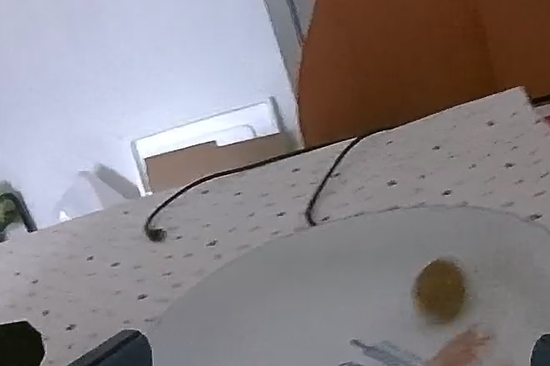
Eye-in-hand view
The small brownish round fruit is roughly 1.0 inches across.
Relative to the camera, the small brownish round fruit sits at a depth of 11.4 inches.
